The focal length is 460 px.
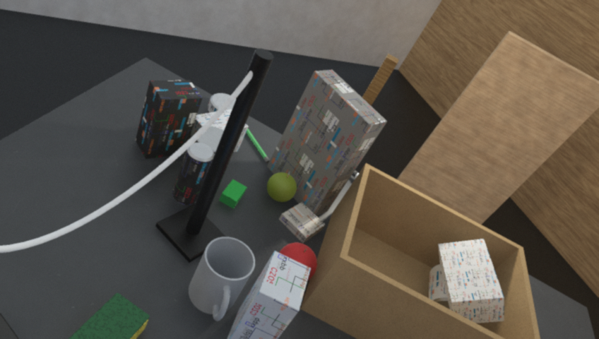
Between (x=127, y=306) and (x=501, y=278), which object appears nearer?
(x=127, y=306)

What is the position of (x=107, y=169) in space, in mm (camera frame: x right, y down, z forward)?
(-390, 1, 933)

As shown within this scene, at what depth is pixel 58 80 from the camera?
2.407 meters

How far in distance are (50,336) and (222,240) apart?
0.286 metres

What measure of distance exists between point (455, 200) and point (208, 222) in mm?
1964

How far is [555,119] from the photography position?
2182 mm

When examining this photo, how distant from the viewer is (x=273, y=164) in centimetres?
112.7

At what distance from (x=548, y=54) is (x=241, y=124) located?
1.849 m

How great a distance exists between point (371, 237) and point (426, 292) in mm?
175

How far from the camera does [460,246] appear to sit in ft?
3.170

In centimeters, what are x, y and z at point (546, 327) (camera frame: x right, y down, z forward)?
(60.7, 38.8, 113.3)

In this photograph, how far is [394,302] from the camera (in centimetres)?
80.2

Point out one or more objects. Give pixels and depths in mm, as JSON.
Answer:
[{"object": "box", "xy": [271, 300], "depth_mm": 658}, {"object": "mug", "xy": [216, 286], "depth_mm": 745}]

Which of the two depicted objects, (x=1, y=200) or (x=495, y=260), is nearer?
(x=1, y=200)

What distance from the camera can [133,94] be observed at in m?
1.136

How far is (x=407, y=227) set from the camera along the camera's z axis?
1.068 metres

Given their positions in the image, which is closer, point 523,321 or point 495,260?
point 523,321

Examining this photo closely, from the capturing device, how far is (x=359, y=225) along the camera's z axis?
1103mm
